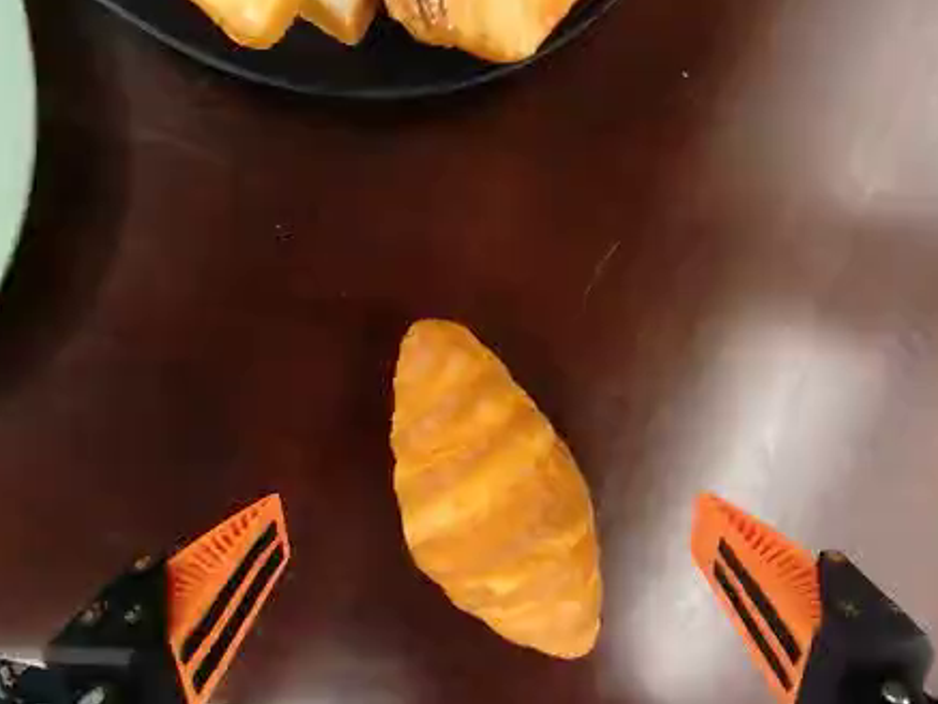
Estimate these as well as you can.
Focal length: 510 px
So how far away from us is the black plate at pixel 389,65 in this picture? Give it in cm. Its depth is about 17.3 centimeters.
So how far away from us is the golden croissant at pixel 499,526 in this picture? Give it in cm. Its depth is about 16.8 centimeters.
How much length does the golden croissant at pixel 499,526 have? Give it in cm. About 11.8 centimeters.
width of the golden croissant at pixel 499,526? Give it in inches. Just about 2.5 inches.
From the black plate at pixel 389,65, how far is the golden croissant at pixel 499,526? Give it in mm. Straight line: 159 millimeters.
